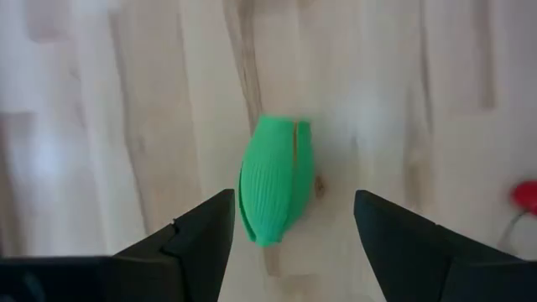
> How far back from the lens is the ribbed green oblong vegetable?
1: 0.319 m
2: 0.190 m
2: 0.190 m
> What width must the gripper clear to close on the ribbed green oblong vegetable?
1: 0.008 m
2: 0.052 m
3: 0.028 m
4: 0.015 m
2: 0.052 m
> length the ribbed green oblong vegetable please
1: 0.094 m
2: 0.184 m
1: 0.094 m
